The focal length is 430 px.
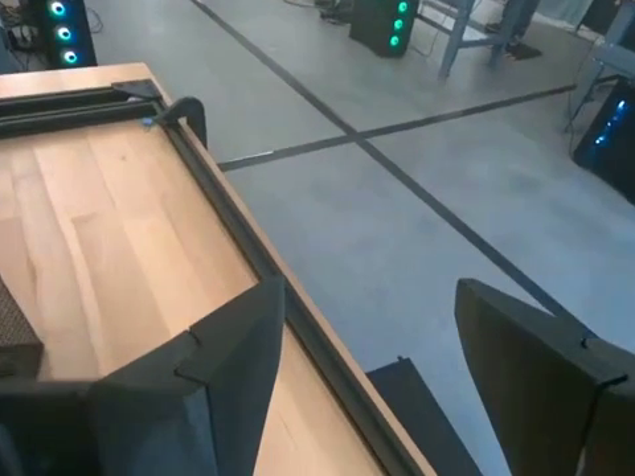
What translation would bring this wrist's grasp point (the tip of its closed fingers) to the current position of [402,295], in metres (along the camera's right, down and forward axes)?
(0.300, 0.192, 1.458)

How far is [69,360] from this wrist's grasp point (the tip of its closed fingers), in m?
0.344

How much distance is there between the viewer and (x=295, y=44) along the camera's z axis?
3.185 metres

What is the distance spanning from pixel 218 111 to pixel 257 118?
21.4cm

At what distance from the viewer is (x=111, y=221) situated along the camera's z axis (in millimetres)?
483

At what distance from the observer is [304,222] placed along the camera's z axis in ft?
5.854

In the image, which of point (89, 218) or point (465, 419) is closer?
point (89, 218)

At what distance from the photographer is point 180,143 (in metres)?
0.592

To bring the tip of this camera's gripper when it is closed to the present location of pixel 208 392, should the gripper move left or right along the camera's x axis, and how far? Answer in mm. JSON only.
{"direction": "left", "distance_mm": 29}

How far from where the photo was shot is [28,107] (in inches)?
23.86

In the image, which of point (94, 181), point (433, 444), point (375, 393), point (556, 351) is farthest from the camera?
point (433, 444)

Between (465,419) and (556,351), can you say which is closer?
(556,351)

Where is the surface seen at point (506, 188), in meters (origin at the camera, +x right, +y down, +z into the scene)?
(0.970, -0.256, 2.173)

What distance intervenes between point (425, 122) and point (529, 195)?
0.770 metres

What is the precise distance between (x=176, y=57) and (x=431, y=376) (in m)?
2.505

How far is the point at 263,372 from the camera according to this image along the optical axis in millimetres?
94

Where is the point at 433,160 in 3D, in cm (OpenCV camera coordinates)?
(61.8, -41.3, 226.8)

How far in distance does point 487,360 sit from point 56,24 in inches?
107.08

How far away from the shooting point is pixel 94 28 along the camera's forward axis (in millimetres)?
2983

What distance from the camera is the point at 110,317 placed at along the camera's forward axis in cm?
39.4

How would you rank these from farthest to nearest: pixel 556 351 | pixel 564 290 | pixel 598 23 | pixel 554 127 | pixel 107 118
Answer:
pixel 598 23
pixel 554 127
pixel 564 290
pixel 107 118
pixel 556 351

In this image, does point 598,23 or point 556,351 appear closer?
point 556,351

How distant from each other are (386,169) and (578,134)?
4.786 ft

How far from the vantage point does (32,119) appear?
57.8 cm

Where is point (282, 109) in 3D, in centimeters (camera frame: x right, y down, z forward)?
(-19.9, -73.7, 245.0)

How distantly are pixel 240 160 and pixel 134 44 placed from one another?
1.493 metres

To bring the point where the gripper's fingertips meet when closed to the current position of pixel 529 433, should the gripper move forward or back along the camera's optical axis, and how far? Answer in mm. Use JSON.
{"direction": "back", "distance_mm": 35}
